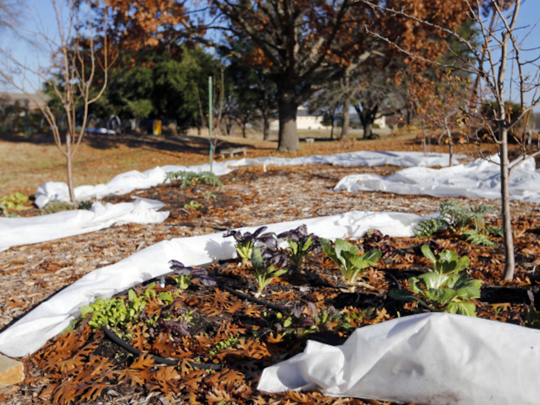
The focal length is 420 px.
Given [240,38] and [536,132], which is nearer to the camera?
[536,132]

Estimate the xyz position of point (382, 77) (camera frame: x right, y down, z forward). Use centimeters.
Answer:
(642, -710, 2362)

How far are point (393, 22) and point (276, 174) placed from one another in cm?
622

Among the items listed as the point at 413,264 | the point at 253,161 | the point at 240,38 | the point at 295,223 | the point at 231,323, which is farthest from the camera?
the point at 240,38

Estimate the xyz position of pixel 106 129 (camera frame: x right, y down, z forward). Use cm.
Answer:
(-1148, -516, 2986)

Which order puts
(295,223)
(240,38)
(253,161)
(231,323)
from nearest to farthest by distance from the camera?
(231,323) → (295,223) → (253,161) → (240,38)

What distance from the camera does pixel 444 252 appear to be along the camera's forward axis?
2.84 meters

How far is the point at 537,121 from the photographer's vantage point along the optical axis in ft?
69.2

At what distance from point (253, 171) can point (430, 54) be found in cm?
686

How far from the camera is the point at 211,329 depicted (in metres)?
2.67

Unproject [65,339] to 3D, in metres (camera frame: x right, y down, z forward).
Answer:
(-1.29, 0.86, 2.68)

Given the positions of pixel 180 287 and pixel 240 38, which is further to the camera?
pixel 240 38

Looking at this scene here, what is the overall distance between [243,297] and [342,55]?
11.5 metres

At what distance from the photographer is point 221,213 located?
559 centimetres

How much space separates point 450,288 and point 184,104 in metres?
28.8

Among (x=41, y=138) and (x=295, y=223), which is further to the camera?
(x=41, y=138)

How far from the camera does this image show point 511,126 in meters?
2.74

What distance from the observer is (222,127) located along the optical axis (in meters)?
35.6

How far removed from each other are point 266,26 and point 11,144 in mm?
11140

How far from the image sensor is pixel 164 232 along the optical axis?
4.83 m

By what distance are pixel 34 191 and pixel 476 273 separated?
27.3 ft

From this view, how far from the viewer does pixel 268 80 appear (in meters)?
28.5

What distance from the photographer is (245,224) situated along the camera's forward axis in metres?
5.06
